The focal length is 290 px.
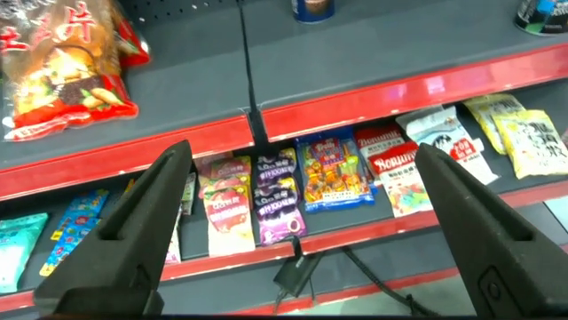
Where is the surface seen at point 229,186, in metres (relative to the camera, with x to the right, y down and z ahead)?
(-0.142, 0.052, 0.745)

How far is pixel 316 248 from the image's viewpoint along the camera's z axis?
0.67 metres

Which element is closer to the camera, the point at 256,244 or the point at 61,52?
the point at 61,52

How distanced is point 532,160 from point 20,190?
3.222ft

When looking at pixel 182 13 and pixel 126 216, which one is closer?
pixel 126 216

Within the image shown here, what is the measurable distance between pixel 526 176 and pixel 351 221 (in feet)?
1.41

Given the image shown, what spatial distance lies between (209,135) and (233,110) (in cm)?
4.2

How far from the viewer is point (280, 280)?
943 millimetres

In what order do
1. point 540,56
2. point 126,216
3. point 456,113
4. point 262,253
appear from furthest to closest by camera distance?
1. point 456,113
2. point 262,253
3. point 540,56
4. point 126,216

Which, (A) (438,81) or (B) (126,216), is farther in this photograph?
(A) (438,81)

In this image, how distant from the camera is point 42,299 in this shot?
0.203 feet

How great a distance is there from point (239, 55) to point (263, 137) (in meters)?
0.14

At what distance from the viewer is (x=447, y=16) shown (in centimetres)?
39.6

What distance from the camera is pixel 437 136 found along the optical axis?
70.6cm

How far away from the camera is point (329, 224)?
0.67 m

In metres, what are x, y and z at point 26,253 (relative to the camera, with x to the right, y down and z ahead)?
(-0.725, 0.244, 0.801)

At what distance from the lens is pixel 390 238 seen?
1015 mm

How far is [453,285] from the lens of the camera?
39.61 inches

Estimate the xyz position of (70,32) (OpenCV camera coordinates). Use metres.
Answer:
(-0.272, -0.170, 0.361)

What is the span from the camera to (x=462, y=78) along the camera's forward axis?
34.1cm

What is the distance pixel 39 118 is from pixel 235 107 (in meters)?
0.27

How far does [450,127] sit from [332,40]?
47.2 cm

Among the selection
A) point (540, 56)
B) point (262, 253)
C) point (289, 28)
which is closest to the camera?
point (540, 56)
